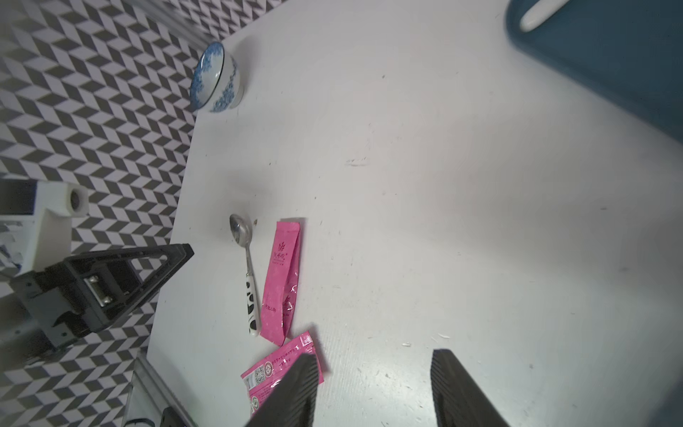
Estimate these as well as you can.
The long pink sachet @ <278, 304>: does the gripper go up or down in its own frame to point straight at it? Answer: down
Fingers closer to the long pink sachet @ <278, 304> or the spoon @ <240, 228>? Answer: long pink sachet
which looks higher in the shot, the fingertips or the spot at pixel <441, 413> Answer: the fingertips
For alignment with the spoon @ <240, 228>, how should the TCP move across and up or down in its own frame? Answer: left 6.9 inches / down 3.6 inches
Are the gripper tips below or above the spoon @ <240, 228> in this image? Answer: below
